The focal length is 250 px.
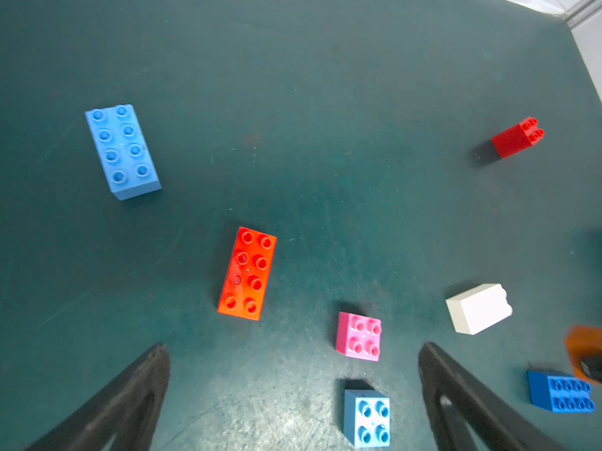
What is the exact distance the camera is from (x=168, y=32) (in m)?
0.236

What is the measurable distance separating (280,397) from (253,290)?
0.084 meters

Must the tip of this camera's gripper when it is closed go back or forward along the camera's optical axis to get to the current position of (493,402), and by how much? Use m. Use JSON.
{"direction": "back", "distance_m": 0.022}

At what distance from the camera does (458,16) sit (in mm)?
405

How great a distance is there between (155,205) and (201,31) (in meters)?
0.176

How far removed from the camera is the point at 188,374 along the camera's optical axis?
183mm

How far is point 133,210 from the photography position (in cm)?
19.3

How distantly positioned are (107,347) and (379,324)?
0.678 feet

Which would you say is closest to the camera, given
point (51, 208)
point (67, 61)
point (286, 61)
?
point (51, 208)

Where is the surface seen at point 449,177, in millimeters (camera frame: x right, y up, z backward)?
(184, 57, -319)

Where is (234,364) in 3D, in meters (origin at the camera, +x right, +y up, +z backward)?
(-0.051, -0.100, -0.194)

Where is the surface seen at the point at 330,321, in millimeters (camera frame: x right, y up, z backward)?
(26, -80, -228)

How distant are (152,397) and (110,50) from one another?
267mm

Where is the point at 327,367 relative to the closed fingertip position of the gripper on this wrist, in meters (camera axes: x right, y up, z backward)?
(0.025, -0.065, -0.123)

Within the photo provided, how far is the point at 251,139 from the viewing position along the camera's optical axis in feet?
0.787

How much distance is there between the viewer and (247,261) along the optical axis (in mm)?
192

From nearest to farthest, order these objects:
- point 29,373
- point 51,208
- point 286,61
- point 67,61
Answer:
point 29,373
point 51,208
point 67,61
point 286,61

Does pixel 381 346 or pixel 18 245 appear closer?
pixel 18 245

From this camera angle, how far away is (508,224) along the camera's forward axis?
337mm

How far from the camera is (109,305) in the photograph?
0.573 ft

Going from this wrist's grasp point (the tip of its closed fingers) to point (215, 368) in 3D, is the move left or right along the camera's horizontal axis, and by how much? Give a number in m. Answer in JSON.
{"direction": "left", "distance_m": 0.061}

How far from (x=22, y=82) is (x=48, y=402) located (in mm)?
218

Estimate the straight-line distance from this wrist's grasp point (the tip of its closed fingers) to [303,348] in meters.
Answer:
0.129

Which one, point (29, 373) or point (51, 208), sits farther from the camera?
point (51, 208)

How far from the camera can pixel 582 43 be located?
531mm

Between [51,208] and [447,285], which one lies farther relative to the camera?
[447,285]

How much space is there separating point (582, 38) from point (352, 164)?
2.162 ft
